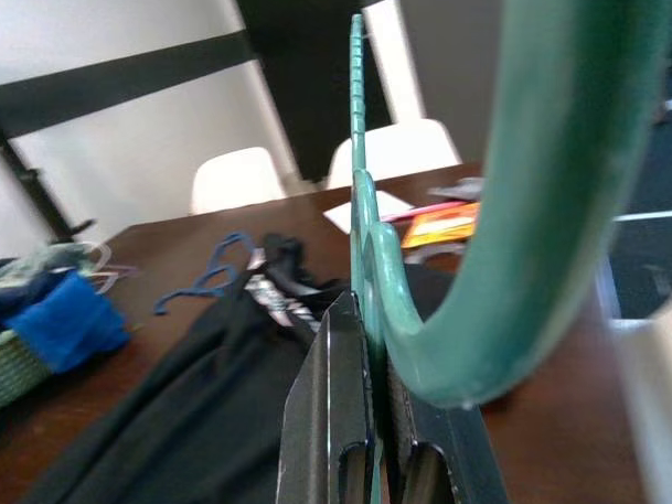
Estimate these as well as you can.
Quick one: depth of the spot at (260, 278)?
49.7 cm
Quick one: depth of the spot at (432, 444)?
6.4 cm
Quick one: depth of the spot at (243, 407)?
36.5 cm
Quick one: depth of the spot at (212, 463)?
32.6 cm
